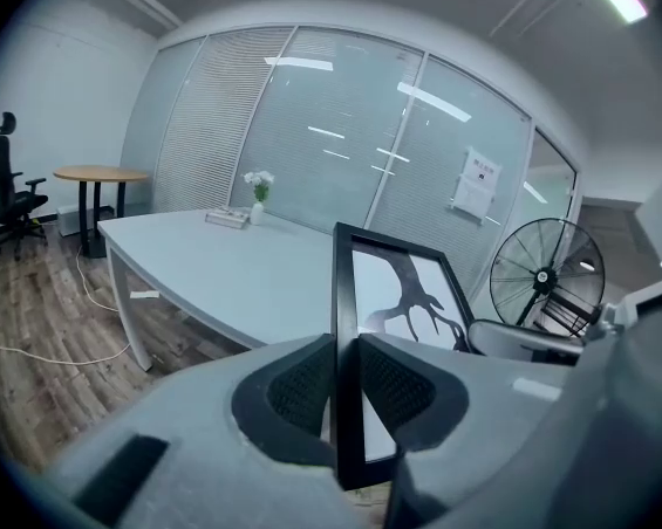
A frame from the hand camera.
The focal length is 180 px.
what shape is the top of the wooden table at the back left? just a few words it's round
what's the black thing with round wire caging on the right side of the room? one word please fan
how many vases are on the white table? there's one vase on the white table.
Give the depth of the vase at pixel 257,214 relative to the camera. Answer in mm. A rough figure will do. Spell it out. Eight hundred sixty-nine millimetres.
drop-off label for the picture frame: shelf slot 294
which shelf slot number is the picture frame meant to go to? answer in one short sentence the picture frame should go to shelf slot 294.
